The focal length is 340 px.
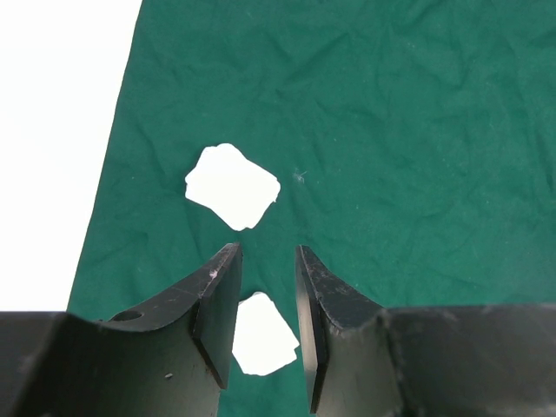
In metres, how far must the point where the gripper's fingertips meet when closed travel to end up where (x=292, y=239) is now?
0.163

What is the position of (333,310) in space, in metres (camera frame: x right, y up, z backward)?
(0.012, -0.022, -0.076)

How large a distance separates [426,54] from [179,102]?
0.744 feet

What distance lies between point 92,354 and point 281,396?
0.343 m

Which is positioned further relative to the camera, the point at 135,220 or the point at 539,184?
the point at 539,184

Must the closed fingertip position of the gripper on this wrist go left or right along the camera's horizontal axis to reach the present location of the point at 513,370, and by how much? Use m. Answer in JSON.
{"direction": "right", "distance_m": 0.026}

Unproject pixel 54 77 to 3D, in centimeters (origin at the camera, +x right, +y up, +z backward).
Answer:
(-16.5, 9.9, -24.5)

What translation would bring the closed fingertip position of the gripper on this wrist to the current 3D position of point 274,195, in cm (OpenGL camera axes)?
(0.0, 3.1, -14.7)

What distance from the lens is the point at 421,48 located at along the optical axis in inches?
12.11

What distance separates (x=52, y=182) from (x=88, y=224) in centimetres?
4.0

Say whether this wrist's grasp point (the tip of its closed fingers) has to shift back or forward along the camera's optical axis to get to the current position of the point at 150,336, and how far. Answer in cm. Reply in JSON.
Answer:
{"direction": "back", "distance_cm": 9.9}

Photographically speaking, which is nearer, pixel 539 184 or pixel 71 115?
pixel 71 115

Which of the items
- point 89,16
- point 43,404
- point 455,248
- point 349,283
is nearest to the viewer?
point 43,404

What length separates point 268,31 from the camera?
27.3cm

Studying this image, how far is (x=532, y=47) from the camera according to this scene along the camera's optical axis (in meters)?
0.335

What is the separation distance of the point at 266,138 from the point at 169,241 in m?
0.119

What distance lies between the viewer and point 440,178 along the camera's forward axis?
0.338 meters

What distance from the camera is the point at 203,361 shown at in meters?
0.077

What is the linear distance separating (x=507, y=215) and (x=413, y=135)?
0.493ft

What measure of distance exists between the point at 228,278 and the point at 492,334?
8.8 cm

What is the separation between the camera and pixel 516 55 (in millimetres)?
332

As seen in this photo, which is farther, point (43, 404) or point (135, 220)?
point (135, 220)

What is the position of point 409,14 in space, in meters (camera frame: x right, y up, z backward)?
(0.115, 0.177, -0.299)

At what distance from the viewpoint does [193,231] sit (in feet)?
0.945

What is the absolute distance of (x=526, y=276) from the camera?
39.0 cm

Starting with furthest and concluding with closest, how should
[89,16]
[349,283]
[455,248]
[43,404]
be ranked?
[455,248], [349,283], [89,16], [43,404]

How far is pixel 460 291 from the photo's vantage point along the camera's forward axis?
370mm
